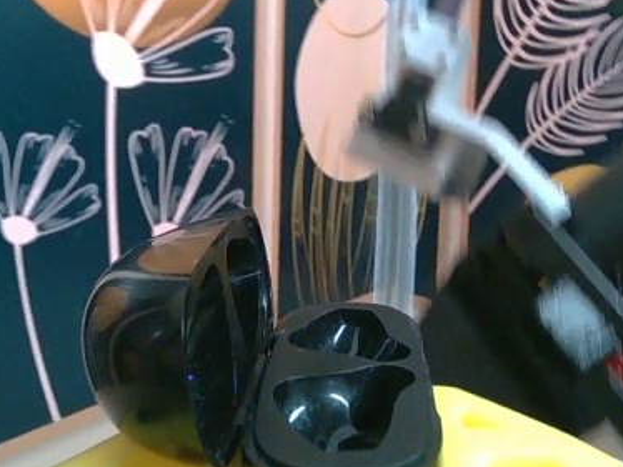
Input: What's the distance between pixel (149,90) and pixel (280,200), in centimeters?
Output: 22.0 cm or so.
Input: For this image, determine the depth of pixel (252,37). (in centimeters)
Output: Depth: 67.4 cm.
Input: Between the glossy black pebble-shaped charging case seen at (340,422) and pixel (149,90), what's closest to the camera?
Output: The glossy black pebble-shaped charging case seen at (340,422) is closest.
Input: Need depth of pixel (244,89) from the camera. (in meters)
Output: Looks like 0.677 m.
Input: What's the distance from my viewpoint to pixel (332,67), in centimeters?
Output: Close to 78.8 cm.
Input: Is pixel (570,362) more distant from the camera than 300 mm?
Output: No
